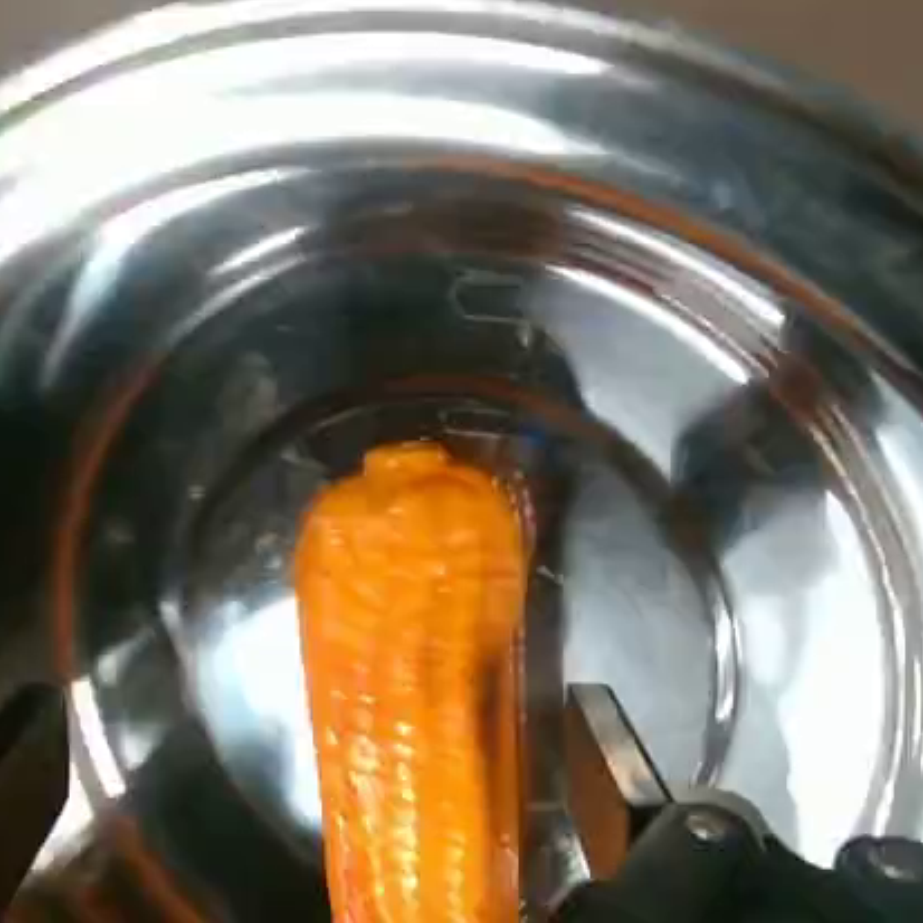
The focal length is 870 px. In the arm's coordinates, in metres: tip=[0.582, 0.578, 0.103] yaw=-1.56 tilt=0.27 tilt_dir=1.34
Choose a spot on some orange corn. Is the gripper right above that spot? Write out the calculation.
Orange corn: at (407, 548)
Where the gripper would land: (356, 651)
Error right in the image ≈ 0.010 m
Error up in the image ≈ 0.021 m
Image right, in the arm's axes = (cos(yaw), sin(yaw)) = (cos(-1.56), sin(-1.56)) = (0.011, -1.000)
Image up, in the arm's axes = (-sin(yaw), cos(yaw)) = (1.000, 0.011)
Move = error right × image right + error up × image up = 0.010 × (0.011, -1.000) + 0.021 × (1.000, 0.011) = (0.021, -0.010) m
Target = tip + move = (0.582, 0.578) + (0.021, -0.010) = (0.603, 0.568) m
Length of the move = √(0.021² + (-0.010)²) = 0.023 m
Lined up (within 0.02 m)? 0.023 ≥ 0.02, so no
